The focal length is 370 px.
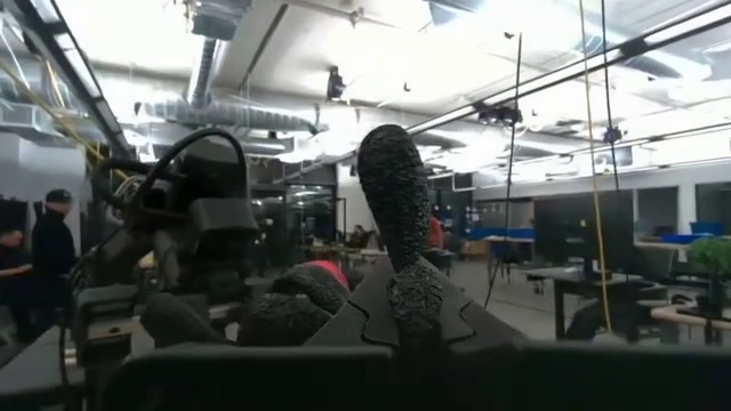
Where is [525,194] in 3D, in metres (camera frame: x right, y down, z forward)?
(2.451, -0.200, 5.514)

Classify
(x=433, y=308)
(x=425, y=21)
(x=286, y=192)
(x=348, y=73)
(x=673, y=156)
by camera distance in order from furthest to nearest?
1. (x=286, y=192)
2. (x=673, y=156)
3. (x=348, y=73)
4. (x=425, y=21)
5. (x=433, y=308)

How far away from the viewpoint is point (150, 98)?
3.972 meters

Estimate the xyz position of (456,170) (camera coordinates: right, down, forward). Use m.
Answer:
(1.403, -0.558, 5.520)

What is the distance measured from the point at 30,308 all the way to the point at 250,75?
3350 mm

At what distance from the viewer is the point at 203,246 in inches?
11.13

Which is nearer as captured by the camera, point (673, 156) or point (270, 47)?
point (270, 47)

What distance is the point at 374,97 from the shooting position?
4.677 m

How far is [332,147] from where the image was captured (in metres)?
5.320

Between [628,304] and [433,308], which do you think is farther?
[628,304]

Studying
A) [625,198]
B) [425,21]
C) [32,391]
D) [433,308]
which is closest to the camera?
[433,308]

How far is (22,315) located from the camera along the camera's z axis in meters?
3.728

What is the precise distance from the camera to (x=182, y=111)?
4.288 m

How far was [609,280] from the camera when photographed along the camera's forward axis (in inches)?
88.45

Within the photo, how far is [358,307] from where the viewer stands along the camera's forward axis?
71 mm

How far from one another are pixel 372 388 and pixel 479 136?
563.0cm

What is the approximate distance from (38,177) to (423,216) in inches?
243.55

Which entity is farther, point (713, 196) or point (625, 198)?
point (713, 196)

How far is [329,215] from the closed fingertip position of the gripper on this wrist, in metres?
6.163

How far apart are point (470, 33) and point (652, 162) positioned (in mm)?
3351

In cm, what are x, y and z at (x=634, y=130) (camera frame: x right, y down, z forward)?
(343.5, -97.6, 461.0)

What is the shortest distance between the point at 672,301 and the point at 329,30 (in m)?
3.318

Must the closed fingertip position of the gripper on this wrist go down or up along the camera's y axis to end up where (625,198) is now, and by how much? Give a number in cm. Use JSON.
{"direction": "up", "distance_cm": 7.7}

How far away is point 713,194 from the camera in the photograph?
4.441 meters

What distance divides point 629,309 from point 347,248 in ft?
14.421

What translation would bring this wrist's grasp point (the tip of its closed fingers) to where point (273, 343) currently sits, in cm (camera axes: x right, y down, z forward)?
(-4.0, 2.7, 1.4)

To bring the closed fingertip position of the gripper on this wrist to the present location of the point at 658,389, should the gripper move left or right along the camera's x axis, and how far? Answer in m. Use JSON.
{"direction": "right", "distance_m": 0.018}
